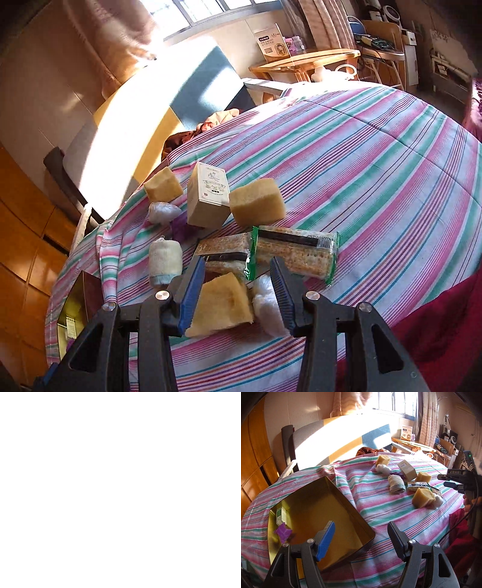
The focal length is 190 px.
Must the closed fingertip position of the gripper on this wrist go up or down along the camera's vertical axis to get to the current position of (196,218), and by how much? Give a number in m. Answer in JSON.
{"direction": "up", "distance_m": 0.025}

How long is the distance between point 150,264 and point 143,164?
0.800 meters

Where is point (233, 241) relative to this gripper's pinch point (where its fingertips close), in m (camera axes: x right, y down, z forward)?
(-0.004, 0.000, 0.084)

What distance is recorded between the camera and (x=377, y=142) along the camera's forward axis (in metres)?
0.241

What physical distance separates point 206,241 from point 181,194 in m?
0.170

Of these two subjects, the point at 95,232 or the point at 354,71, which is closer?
the point at 95,232

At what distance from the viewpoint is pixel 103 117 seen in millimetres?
697

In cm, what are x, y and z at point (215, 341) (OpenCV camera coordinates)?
(-2.5, 15.3, 17.6)

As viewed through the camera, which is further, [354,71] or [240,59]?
[240,59]

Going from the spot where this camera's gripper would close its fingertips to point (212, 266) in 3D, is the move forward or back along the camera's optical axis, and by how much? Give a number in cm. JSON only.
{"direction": "forward", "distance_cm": 8.1}

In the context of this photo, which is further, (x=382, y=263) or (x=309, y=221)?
(x=309, y=221)

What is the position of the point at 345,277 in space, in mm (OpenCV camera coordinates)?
(116, 70, 164)

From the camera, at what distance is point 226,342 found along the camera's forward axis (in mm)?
171

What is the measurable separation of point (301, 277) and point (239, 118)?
17.13 inches

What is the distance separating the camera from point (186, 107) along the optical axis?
782 millimetres

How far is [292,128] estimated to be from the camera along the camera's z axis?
36.1 centimetres

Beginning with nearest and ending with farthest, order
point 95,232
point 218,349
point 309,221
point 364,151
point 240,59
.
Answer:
1. point 218,349
2. point 309,221
3. point 364,151
4. point 95,232
5. point 240,59

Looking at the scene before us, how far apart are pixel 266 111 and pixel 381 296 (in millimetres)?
515

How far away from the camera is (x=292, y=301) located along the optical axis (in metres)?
0.075

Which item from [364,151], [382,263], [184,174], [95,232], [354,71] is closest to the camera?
[382,263]

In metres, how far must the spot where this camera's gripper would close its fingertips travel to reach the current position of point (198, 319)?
0.087

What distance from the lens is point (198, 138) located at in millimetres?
451

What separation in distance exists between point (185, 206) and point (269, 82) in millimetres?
674

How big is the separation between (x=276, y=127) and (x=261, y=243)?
29.2cm

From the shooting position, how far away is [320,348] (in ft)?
0.146

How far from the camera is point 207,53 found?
0.660 m

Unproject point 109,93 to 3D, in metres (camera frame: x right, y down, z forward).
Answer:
(-0.761, -0.699, 0.743)
